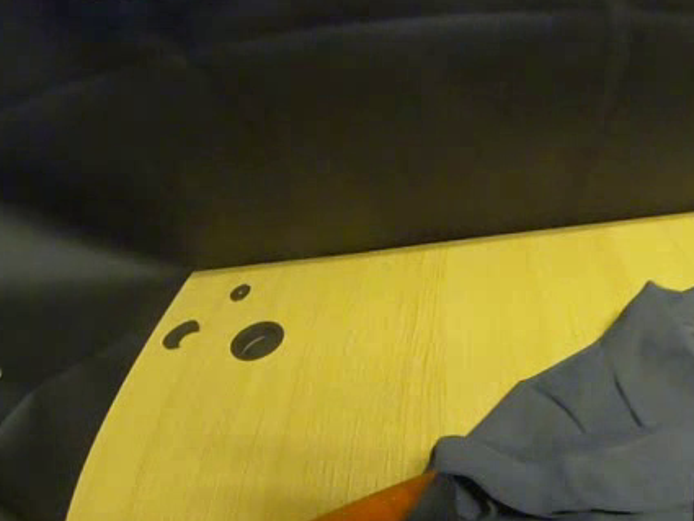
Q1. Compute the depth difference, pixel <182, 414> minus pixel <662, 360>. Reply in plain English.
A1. I'd say 12.3 centimeters.

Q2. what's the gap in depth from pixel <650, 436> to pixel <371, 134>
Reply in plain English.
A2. Roughly 16.9 centimeters farther from the camera.

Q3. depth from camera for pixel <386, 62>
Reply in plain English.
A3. Close to 36.5 centimeters.

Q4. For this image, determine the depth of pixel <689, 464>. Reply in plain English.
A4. It's roughly 22.4 centimeters from the lens.

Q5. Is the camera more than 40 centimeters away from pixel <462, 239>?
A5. Yes

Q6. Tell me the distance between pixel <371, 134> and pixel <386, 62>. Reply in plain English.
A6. Looks like 7.4 centimeters.

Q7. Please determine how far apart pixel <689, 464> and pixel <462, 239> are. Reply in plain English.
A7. 33.4 centimeters or so.

